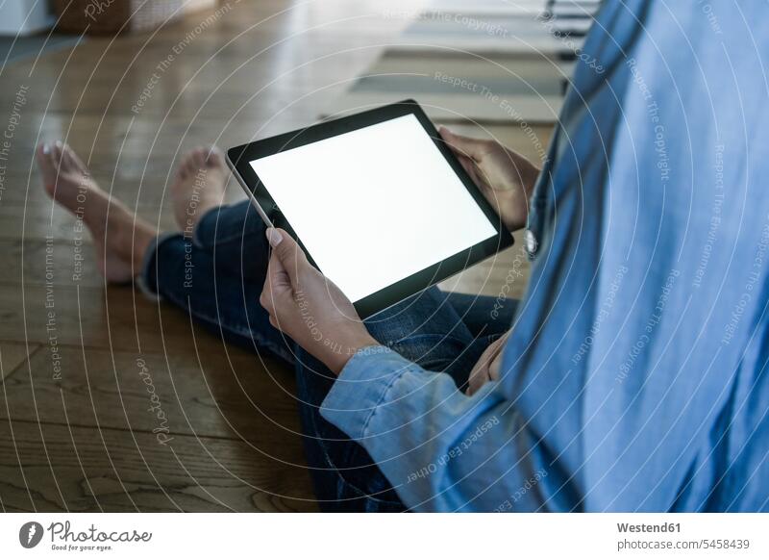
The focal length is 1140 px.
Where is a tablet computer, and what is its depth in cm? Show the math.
Pixel: (373, 202)
Edges: (229, 150), (502, 248)
Apparent size = sqrt((502 - 229)**2 + (248 - 150)**2) = 290 px
True size ~ 26.0 cm
Depth = focal length * true size / apparent size = 1140 * 26.0 / 290 = 102.2 cm
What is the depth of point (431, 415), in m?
0.83
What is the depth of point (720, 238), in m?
0.72
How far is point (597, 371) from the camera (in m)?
0.74
